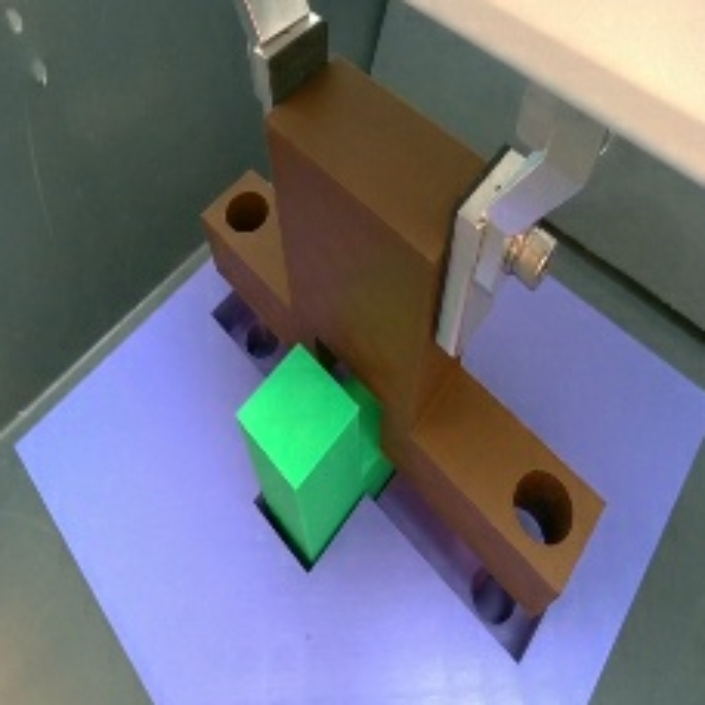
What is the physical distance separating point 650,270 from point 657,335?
3.1 centimetres

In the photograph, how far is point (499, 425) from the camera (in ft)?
0.56

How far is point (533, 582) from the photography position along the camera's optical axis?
157mm

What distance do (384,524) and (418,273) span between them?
0.11m

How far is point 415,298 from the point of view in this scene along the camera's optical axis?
123 millimetres

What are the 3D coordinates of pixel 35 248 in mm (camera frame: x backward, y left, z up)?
(-266, 178, 44)

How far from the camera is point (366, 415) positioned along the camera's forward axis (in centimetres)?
18.4

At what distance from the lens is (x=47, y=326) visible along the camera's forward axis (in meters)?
0.28

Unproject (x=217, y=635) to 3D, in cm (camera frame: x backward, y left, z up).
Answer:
(-18.3, 5.1, -8.1)

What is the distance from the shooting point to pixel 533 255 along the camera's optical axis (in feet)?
0.36

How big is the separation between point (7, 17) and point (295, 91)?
0.626 ft

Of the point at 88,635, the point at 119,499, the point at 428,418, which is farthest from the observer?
the point at 88,635

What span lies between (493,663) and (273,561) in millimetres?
88

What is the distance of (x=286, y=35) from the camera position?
131 millimetres

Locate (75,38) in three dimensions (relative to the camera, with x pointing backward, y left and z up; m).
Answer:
(-0.251, 0.148, 0.126)

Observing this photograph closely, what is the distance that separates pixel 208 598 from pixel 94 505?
6.1cm

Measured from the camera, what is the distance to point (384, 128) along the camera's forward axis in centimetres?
13.0

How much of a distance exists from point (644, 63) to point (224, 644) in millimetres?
185

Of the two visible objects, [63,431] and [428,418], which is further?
[63,431]

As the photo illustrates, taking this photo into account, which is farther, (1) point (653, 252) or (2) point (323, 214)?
(1) point (653, 252)

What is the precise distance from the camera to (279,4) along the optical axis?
12.9 cm

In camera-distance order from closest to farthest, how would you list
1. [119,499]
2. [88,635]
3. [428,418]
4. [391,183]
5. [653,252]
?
[391,183], [428,418], [119,499], [88,635], [653,252]

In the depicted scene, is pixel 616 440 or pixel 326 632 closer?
pixel 326 632
